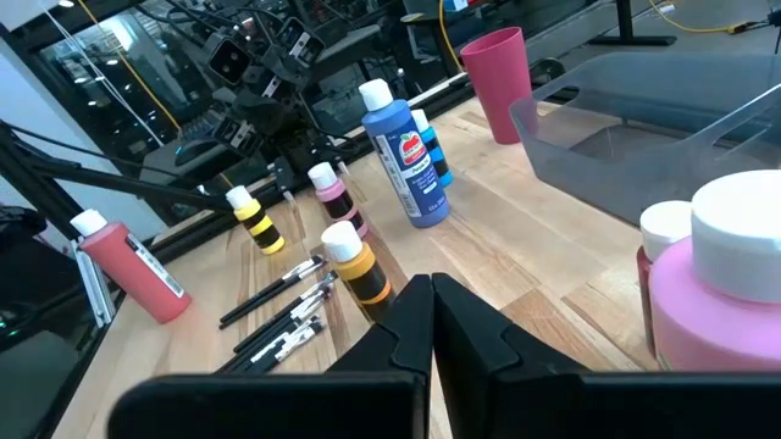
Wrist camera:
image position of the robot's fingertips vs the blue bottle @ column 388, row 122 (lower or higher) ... lower
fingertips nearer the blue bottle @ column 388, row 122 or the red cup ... the blue bottle
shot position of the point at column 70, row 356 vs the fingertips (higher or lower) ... lower
